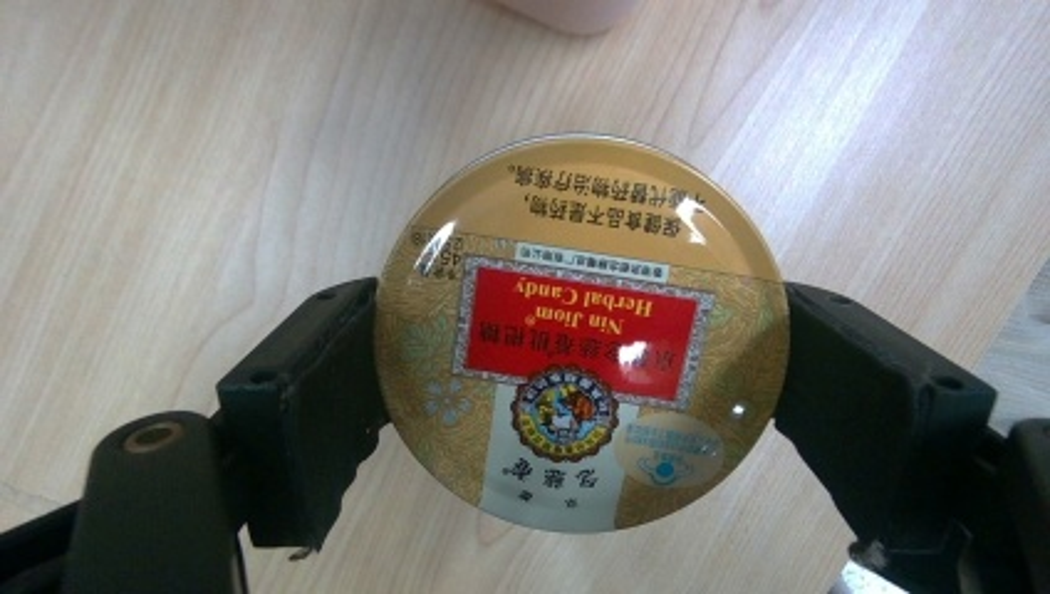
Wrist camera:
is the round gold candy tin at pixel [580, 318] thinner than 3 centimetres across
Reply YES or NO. NO
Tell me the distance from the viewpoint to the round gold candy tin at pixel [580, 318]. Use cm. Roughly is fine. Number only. 9
